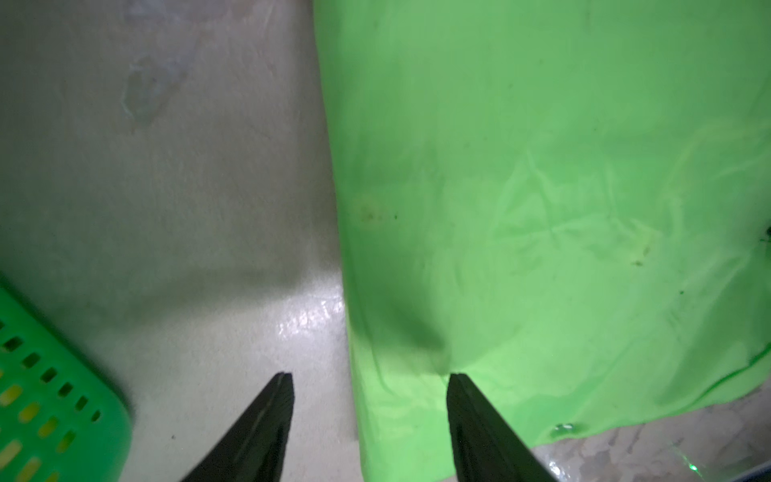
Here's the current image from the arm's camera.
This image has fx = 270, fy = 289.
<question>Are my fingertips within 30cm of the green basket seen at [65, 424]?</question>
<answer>yes</answer>
